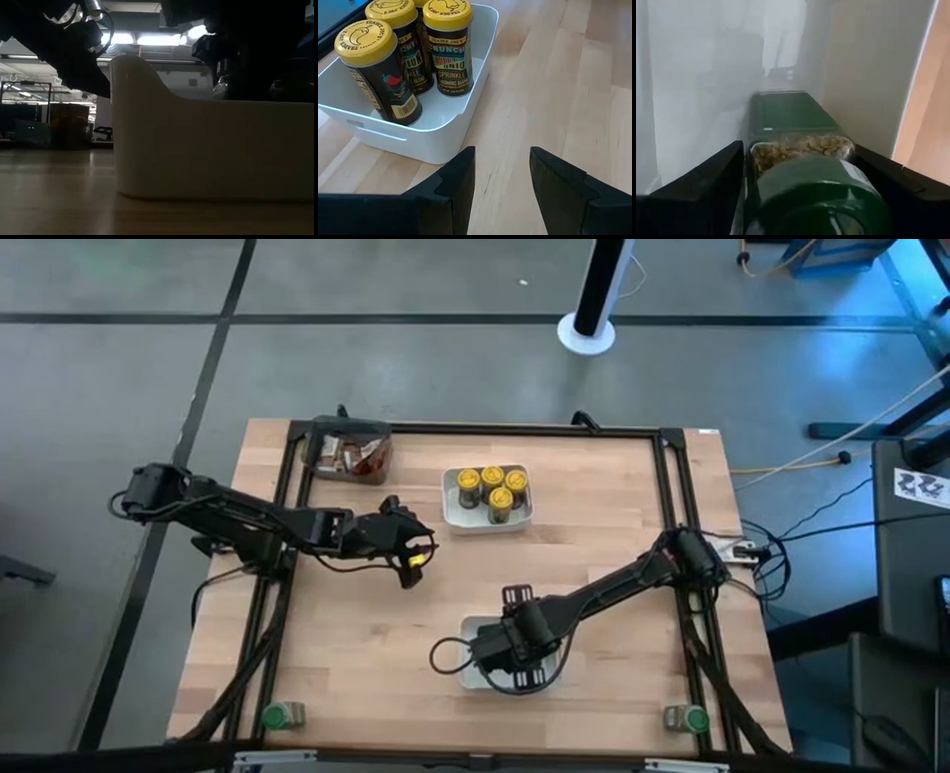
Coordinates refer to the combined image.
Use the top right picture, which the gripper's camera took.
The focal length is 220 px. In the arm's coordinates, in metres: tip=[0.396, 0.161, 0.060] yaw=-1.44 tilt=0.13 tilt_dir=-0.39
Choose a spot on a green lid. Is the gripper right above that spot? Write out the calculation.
Green lid: at (815, 194)
Where the gripper would land: (790, 151)
Error right in the image ~ -0.002 m
Error up in the image ~ 0.008 m, after correcting for the viewing angle (in raw pixels, the point is below the landing spot)
Image right, in the arm's axes = (cos(yaw), sin(yaw)) = (cos(-1.44), sin(-1.44)) = (0.130, -0.991)
Image up, in the arm's axes = (-sin(yaw), cos(yaw)) = (0.991, 0.130)
Move = error right * image right + error up * image up = -0.002 * (0.130, -0.991) + 0.008 * (0.991, 0.130) = (0.008, 0.003) m
Target = tip + move = (0.396, 0.161) + (0.008, 0.003) = (0.404, 0.164) m
Length of the move = sqrt(0.008**2 + 0.003**2) = 0.009 m
Lined up (within 0.02 m)? 0.009 < 0.02, so yes
